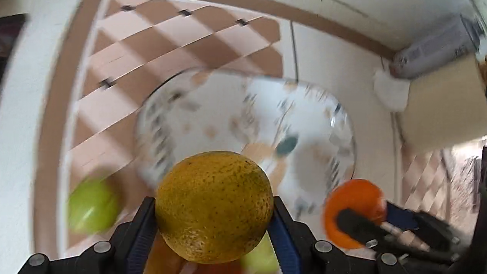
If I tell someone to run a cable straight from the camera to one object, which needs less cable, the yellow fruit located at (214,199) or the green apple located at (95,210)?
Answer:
the yellow fruit
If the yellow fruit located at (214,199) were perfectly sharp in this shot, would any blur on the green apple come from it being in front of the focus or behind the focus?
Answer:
behind the focus
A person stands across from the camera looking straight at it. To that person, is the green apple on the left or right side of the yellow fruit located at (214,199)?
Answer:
right
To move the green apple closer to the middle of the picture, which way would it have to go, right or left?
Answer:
right
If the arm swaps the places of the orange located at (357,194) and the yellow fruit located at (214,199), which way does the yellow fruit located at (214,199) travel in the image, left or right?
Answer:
right
